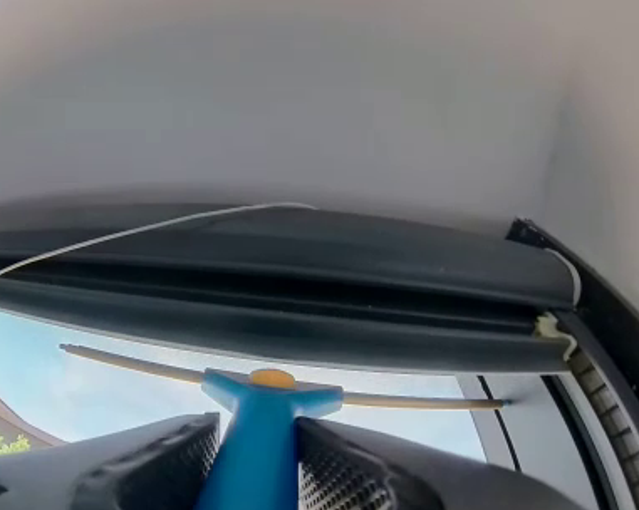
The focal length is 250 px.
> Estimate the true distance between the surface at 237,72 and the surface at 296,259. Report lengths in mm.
about 155 mm
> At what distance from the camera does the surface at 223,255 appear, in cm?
about 11.6 cm
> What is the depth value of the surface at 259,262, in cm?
about 11.8 cm
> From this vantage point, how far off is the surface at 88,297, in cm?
about 9.1 cm
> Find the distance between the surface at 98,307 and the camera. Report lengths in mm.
about 90 mm
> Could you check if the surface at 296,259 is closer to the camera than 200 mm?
yep
